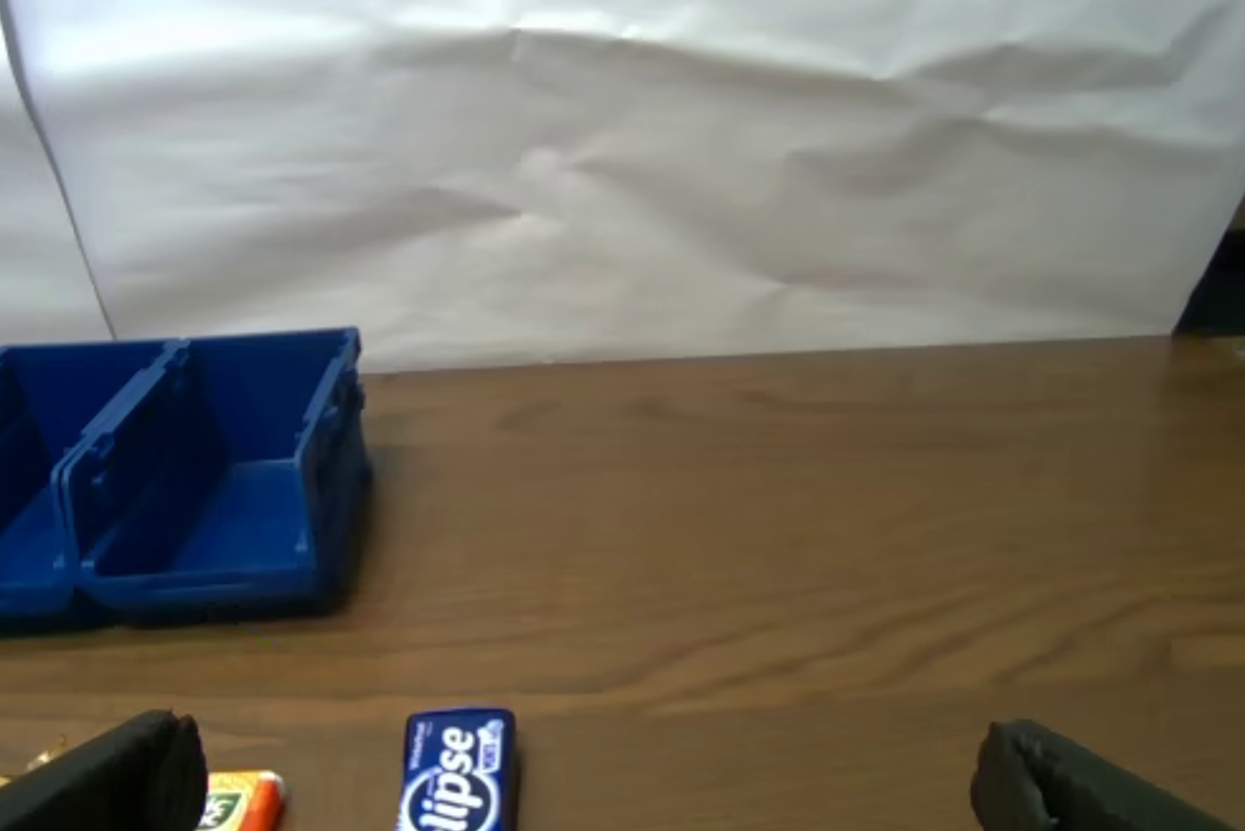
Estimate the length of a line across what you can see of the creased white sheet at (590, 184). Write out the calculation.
Physical size ≈ 81.5 cm
Opposite edges: (67, 184), (1243, 184)
Size in the image = 1243 − 67 = 1176 px
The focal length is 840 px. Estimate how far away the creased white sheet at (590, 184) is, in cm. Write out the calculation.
Distance = focal length × physical size ÷ size in the image = 840 × 81.5 ÷ 1176 = 58.2 cm
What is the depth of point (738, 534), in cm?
43.4
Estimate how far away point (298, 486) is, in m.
0.35
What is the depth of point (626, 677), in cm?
34.5
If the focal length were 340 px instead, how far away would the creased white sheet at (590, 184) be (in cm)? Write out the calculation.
Distance = focal length × physical size ÷ size in the image = 340 × 81.5 ÷ 1176 = 23.6 cm
